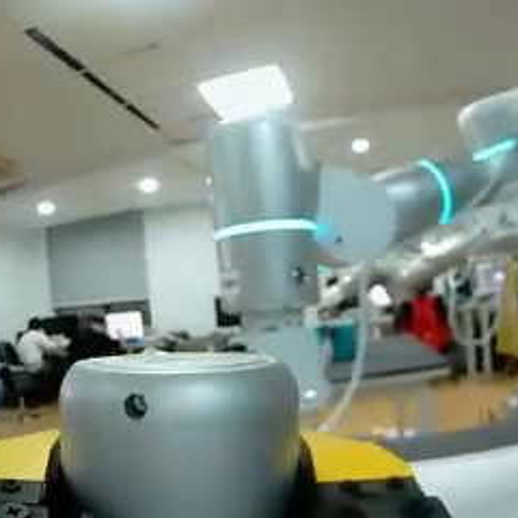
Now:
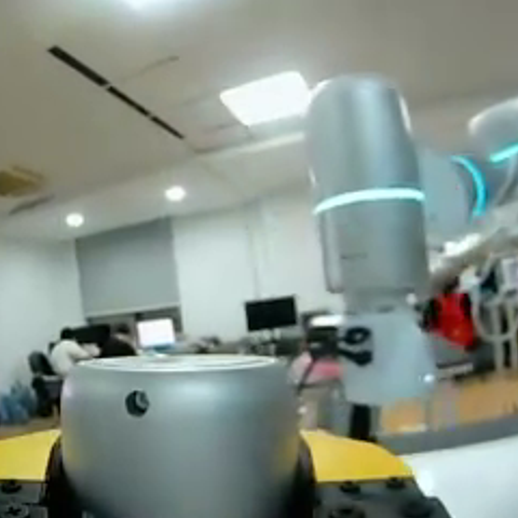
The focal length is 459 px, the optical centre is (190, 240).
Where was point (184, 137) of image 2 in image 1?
[159, 127]
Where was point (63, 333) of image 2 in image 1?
[31, 323]
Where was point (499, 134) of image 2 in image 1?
[492, 127]
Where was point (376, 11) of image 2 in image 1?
[362, 8]
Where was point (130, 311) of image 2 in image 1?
[99, 303]
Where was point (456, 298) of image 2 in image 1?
[429, 301]
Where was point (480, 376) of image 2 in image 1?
[453, 380]
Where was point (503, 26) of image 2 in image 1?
[490, 31]
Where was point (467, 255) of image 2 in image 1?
[447, 257]
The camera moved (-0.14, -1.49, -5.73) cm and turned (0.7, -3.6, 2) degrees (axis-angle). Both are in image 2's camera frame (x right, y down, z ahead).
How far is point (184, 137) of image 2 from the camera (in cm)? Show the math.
Same point in image 1: (159, 127)
Lens distortion: small
Without the rotation = (159, 127) rotated by (-0.7, 3.6, -2) degrees = (184, 134)
Disparity in y = 134 - 137 = -3 px, too small to triangulate
Depth ≈ 391.3 cm
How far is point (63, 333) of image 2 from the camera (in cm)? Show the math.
Same point in image 1: (31, 323)
Lens distortion: too large to triangulate
Depth ≈ 588.0 cm
